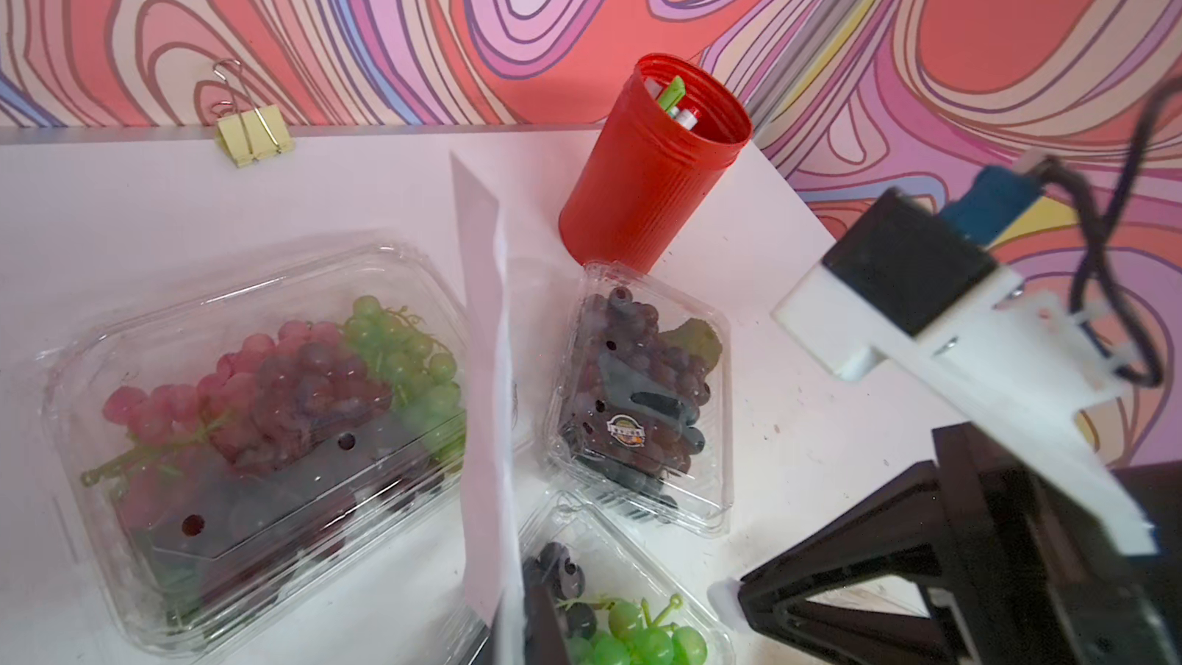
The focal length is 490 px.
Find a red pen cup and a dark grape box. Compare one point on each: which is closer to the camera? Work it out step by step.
Red pen cup: at (653, 169), depth ~ 39.1 cm
Dark grape box: at (638, 427), depth ~ 31.0 cm
Comparison: 31.0 < 39.1
Closer: dark grape box
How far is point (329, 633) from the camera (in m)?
0.262
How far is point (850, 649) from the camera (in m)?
0.175
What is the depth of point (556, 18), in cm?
51.0
